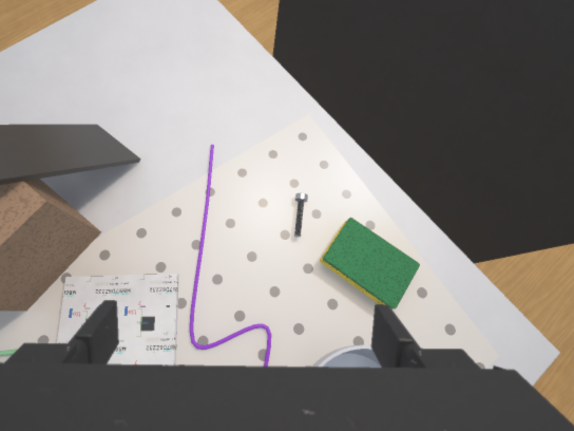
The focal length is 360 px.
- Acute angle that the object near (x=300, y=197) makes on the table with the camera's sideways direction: 83°
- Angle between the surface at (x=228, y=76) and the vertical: 90°
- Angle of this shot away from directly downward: 16°
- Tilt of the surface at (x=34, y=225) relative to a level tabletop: 90°
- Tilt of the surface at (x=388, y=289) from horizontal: 0°
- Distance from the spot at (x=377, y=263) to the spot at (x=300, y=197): 11.1 cm
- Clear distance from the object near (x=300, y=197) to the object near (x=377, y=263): 3.2 cm
